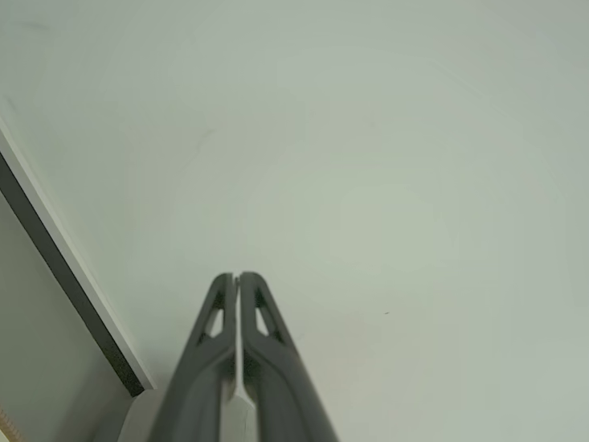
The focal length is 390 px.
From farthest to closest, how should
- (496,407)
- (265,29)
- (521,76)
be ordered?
(496,407)
(521,76)
(265,29)

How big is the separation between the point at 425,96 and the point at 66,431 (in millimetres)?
811

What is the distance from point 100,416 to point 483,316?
2.561ft

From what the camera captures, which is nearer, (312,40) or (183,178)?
(312,40)

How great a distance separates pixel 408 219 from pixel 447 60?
0.24m

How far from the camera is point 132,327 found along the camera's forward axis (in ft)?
2.50

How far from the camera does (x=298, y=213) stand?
26.05 inches

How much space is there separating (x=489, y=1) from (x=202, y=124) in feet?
1.32

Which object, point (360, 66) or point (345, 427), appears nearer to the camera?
point (360, 66)

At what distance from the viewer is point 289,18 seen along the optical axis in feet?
1.75

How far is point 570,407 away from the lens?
0.90 metres

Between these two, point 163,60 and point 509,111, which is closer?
point 163,60

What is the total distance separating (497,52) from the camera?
57.2cm

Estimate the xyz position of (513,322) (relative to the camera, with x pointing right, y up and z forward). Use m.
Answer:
(0.406, -0.193, 0.789)

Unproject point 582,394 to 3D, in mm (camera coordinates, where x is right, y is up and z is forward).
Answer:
(604, -366, 879)

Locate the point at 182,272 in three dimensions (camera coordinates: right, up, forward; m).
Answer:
(-0.208, -0.096, 0.705)

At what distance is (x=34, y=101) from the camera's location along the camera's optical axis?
0.55m

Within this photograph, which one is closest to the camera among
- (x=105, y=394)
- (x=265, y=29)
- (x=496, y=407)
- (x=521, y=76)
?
(x=265, y=29)

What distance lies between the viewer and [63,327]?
2.241 ft

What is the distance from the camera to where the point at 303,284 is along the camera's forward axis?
28.71 inches

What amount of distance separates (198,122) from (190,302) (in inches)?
13.72

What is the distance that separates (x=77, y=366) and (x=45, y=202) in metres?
0.33

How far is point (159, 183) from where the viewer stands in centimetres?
62.4
